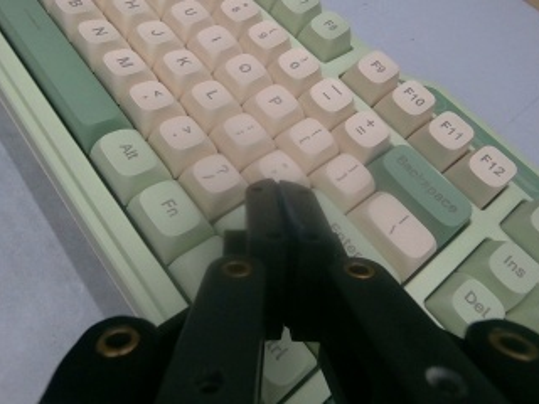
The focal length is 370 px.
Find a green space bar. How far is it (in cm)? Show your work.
Position in the image: (90, 113)
Endpoints: (35, 78), (75, 50)
Size in the image = sqrt((75 - 35)^2 + (78 - 50)^2) = 49 px
True size ≈ 1.7 cm
Depth = focal length * true size / size in the image = 370 * 1.7 / 49 = 12.8 cm
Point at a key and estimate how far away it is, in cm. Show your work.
Position in the image: (162, 211)
Endpoints: (148, 188), (188, 248)
Size in the image = sqrt((188 - 148)^2 + (248 - 188)^2) = 72 px
True size ≈ 2.2 cm
Depth = focal length * true size / size in the image = 370 * 2.2 / 72 = 11.3 cm
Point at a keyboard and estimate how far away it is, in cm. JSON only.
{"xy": [177, 100], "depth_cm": 13.4}
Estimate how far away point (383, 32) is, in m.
0.234
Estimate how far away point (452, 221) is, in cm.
11.8
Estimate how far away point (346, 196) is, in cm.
12.1
